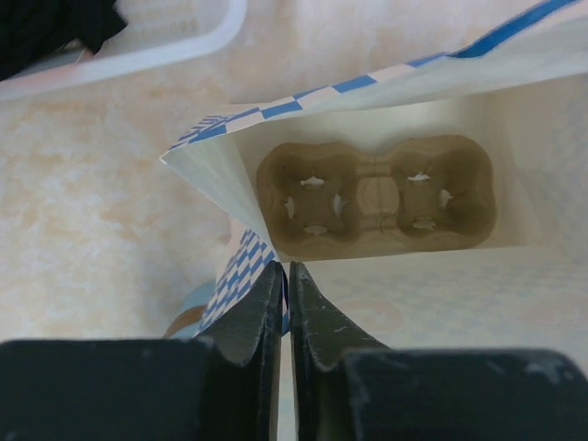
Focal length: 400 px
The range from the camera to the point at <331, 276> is 362 millimetres.
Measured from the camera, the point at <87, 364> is 31 millimetres away.
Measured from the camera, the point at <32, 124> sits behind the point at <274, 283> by 261 millimetres.
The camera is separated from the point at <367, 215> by 371 millimetres.
